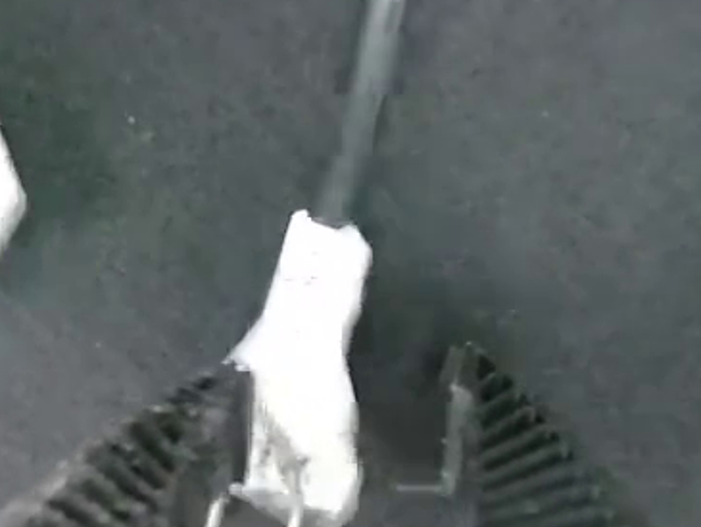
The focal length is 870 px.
Compute the norm of the vector from the point at (509, 239) to the white two-prong plug seen at (306, 356). Report lengths in centimeters. Just the number.
Answer: 3.0
depth from camera for the white two-prong plug seen at (306, 356)
Report lengths in centimeters. Just the number.
Answer: 11.1
Next, the distance between the point at (250, 168) and the point at (519, 154). Report lengths in centimeters. Just the number.
Answer: 3.2
distance the point at (217, 179) and the point at (114, 41)
Report lengths in centimeters. Just the number.
Answer: 2.0
Give the depth of the point at (231, 110) relative to the camera. Report lengths in centimeters. Just the number.
Answer: 10.3
